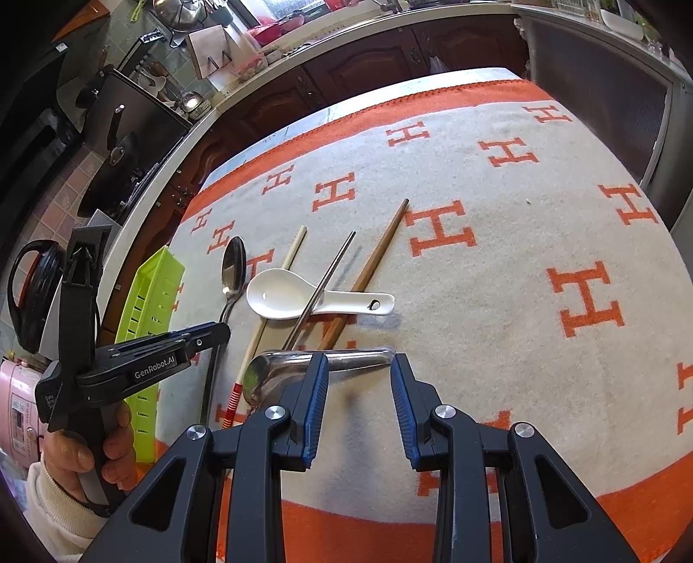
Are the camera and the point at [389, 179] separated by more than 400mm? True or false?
false
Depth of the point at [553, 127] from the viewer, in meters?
~0.178m
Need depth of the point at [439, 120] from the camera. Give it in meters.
~0.245m
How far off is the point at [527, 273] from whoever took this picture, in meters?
~0.141m
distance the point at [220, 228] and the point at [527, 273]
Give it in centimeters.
~36.6cm
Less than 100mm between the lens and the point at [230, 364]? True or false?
false
